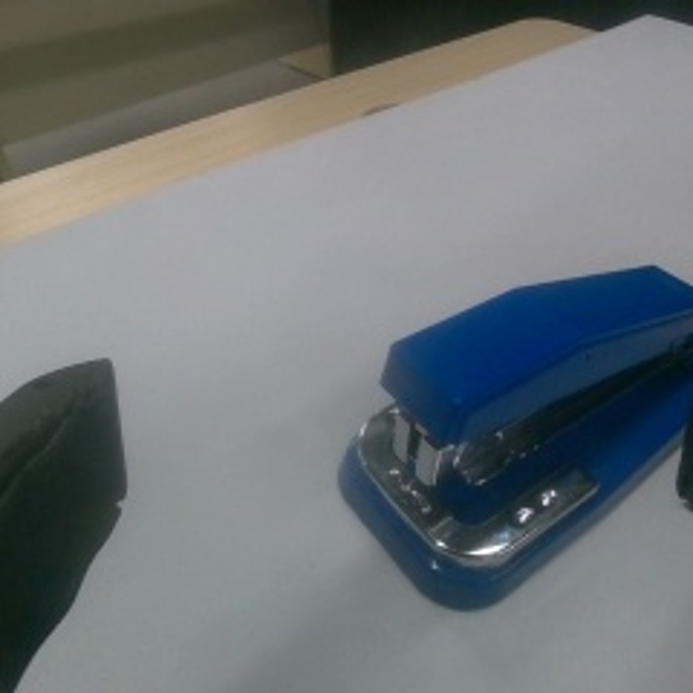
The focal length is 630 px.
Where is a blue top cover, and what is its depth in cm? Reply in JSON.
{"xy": [550, 339], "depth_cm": 14.3}
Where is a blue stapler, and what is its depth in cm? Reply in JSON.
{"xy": [541, 385], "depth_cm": 14.1}
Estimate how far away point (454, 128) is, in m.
0.344
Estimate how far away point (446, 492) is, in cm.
15.4
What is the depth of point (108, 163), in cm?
36.5
